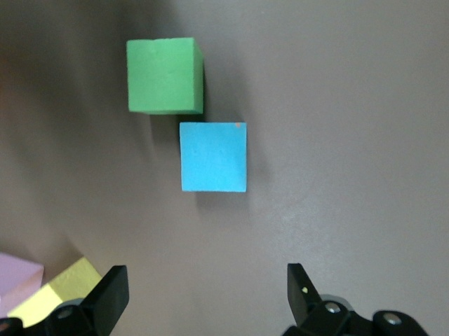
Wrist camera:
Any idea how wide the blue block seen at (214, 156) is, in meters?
0.06 m
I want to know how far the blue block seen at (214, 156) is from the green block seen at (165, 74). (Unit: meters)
0.08 m
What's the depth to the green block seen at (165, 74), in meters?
0.24 m
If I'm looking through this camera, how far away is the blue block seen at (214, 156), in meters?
0.24 m
